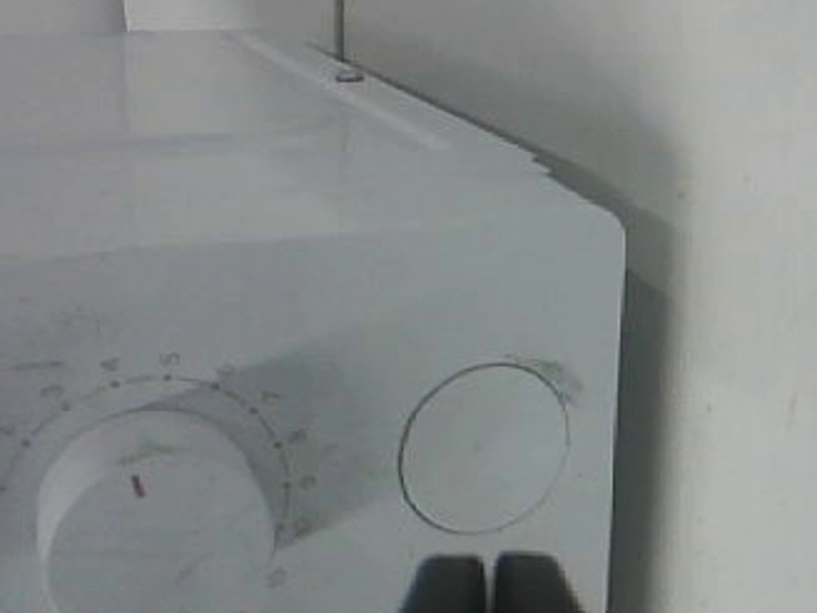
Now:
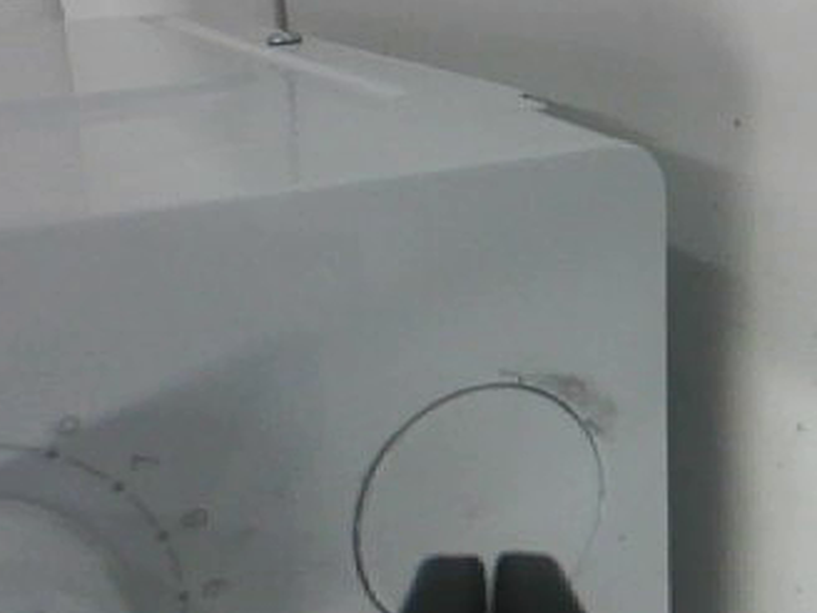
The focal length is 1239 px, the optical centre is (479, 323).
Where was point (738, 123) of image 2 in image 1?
[682, 194]
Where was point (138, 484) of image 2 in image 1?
[266, 410]
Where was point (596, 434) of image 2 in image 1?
[567, 403]
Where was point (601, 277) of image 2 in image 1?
[577, 297]
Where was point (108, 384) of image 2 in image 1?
[254, 345]
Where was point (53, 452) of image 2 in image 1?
[216, 386]
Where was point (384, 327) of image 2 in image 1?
[430, 320]
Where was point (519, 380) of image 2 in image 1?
[516, 361]
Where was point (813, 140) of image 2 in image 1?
[727, 215]
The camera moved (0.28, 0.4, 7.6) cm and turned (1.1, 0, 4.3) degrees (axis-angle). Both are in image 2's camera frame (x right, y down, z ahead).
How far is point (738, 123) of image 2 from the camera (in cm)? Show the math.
In image 1: (682, 194)
Lens distortion: small
With the camera's turn undone = (682, 194) rotated by (-1.1, 0, -4.3) degrees = (672, 203)
Shift in y = 203 - 123 = 80 px
Pixels from centre = 203 - 323 = -120 px
Depth = (focal length * move down - pixels from centre * move ahead) / shift = (1239 * 0.4 - (-120) * 7.6) / 80 = (495.6 - (-912)) / 80 = 1407.6 / 80 = 17.6 cm
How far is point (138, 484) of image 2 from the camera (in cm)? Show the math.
In image 1: (266, 410)
Lens distortion: small
With the camera's turn undone = (266, 410) rotated by (-1.1, 0, -4.3) degrees = (274, 450)
Shift in x = 274 - 138 = 136 px
Pixels from centre = 274 - 479 = -205 px
Depth = (focal length * move right - pixels from centre * move ahead) / shift = (1239 * 0.28 - (-205) * 7.6) / 136 = (346.92 - (-1558)) / 136 = 1904.92 / 136 = 14.0 cm
